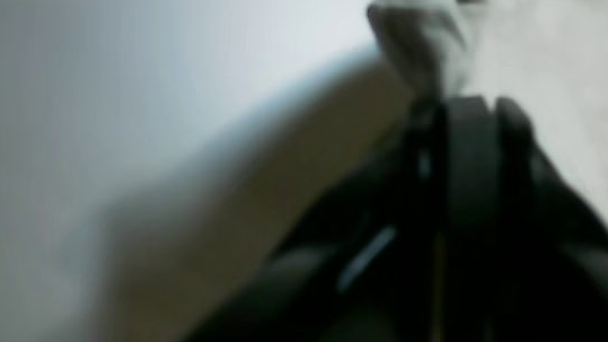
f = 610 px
The range from the camera to the spot at pixel (54, 64) is 6.8 inches.
Relative to the camera, the spot at pixel (364, 134) sits at a depth of 7.5 inches.
Relative to the camera, the spot at pixel (332, 24) sits at a depth of 7.7 inches.
The depth of the spot at pixel (351, 114) is 7.5 inches.
Taking depth into account, the spot at pixel (247, 156) and the spot at pixel (332, 24) are 2.0 inches apart.
The range from the camera to the spot at pixel (59, 54) is 6.8 inches.
